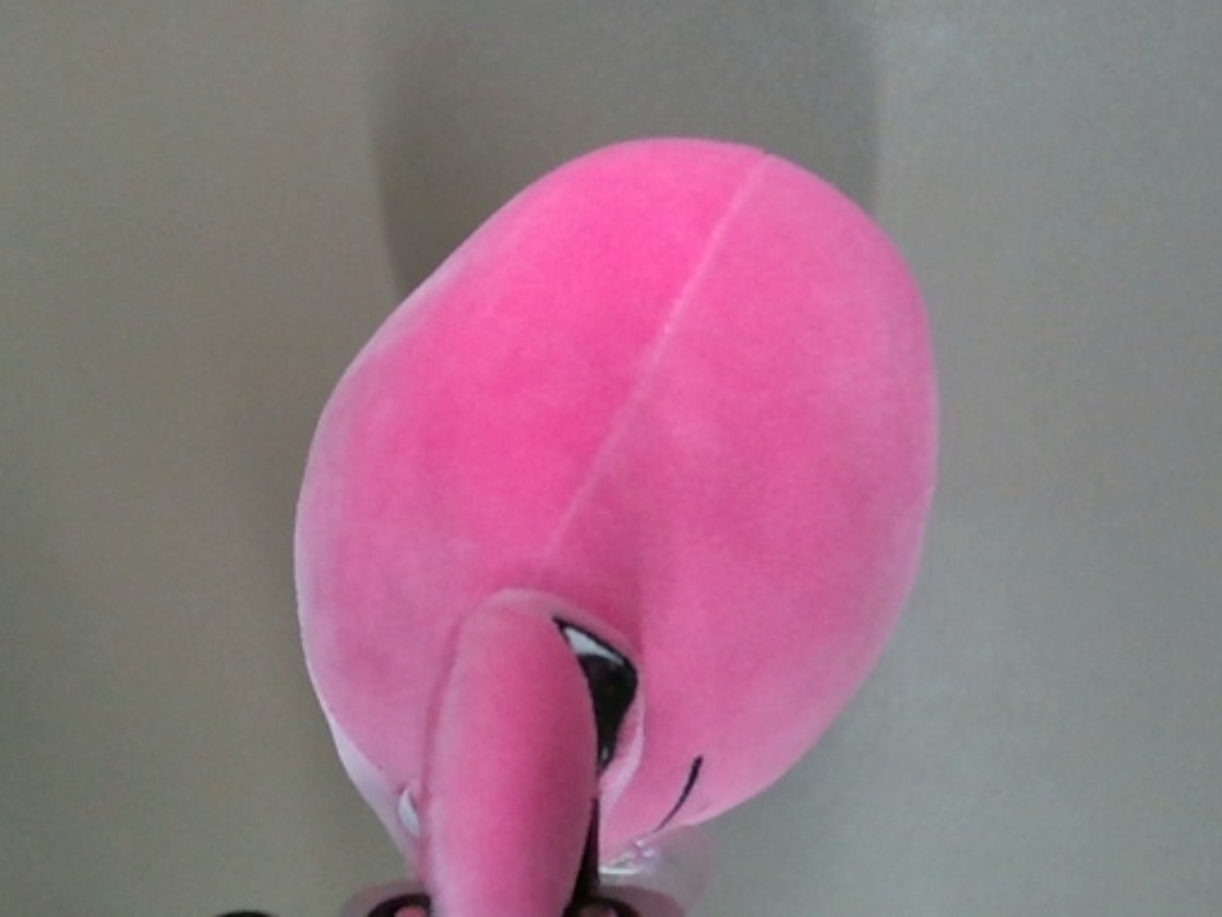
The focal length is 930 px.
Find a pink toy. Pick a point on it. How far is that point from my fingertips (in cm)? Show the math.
Where the fingertips would meet: at (527, 890), depth ≈ 16.4 cm
Pink toy: at (623, 466), depth ≈ 15.2 cm
Ahead = object depth − fingertip depth = 15.2 − 16.4 = -1.2 cm
Right of the fingertips ≈ 1.6 cm
Down from the fingertips ≈ -7.4 cm
Straight-line distance = √(ahead² + right² + down²) = √((-1.2)² + 1.6² + (-7.4)²) = 7.7 cm
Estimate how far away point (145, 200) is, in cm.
31.5
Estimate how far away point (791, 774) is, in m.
0.348
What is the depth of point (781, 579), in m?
0.162
